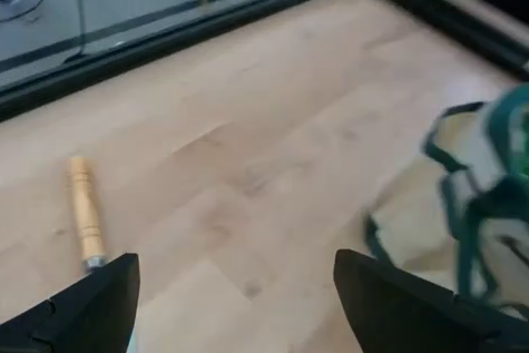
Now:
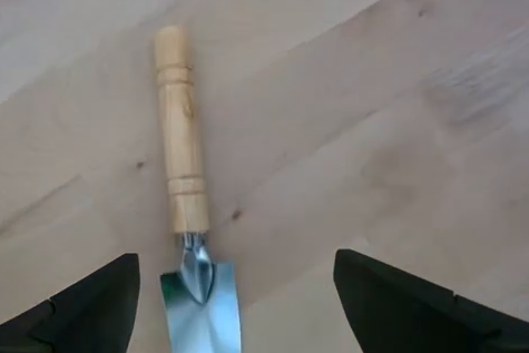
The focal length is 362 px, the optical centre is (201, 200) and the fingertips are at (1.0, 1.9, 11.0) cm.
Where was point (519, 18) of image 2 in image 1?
[267, 144]
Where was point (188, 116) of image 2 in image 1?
[89, 197]
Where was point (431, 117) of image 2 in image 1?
[233, 191]
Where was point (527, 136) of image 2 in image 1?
[288, 195]
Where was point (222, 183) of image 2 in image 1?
[113, 233]
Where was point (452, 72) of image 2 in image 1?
[239, 170]
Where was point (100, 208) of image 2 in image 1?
[32, 260]
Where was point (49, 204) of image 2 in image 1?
out of view
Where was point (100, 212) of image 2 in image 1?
[32, 262]
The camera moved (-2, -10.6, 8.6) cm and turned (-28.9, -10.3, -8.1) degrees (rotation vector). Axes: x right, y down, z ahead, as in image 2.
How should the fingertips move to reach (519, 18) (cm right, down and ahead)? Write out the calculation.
Match in image 1: (267, 144)
Lens distortion: small
Corrected for the turn = (267, 144) rotated by (28.9, 10.3, 8.1) degrees = (390, -71)
Shift in x = 390 − 519 = -129 px
Pixels from centre = 390 − 201 = 189 px
Depth = (focal length × move right − pixels from centre × move ahead) ÷ shift = (362 × (-2) − 189 × 8.6) ÷ (-129) = (-724 − 1625.4) ÷ (-129) = -2349.4 ÷ (-129) = 18.2 cm
Right of the camera ≈ 16.2 cm
Down from the camera ≈ -9.3 cm
Offset = (right, down, depth) − fingertips = (16.2, -9.3, 18.2) − (1.0, 1.9, 11.0) = (15.2, -11.2, 7.2) cm
Between the fingers? no
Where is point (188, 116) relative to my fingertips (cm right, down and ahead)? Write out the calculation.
Match in image 1: (89, 197)
Lens distortion: small
Corrected for the turn = (89, 197) rotated by (28.9, 10.3, 8.1) degrees = (163, -13)
Shift in y = -13 − 116 = -129 px
Pixels from centre = -13 − 200 = -213 px
Depth = (focal length × move down − pixels from centre × move ahead) ÷ shift = (362 × (-10.6) − (-213) × 8.6) ÷ (-129) = (-3837.2 − (-1831.8)) ÷ (-129) = -2005.4 ÷ (-129) = 15.5 cm
Right of the camera = (x − centre x) × depth ÷ focal length = (188 − 201) × 15.5 ÷ 362 = -0.6 cm
Down from the camera = (y − centre y) × depth ÷ focal length = (116 − 200) × 15.5 ÷ 362 = -3.6 cm
Offset = (right, down, depth) − fingertips = (-0.6, -3.6, 15.5) − (1.0, 1.9, 11.0) = (-1.6, -5.5, 4.5) cm
Between the fingers? no
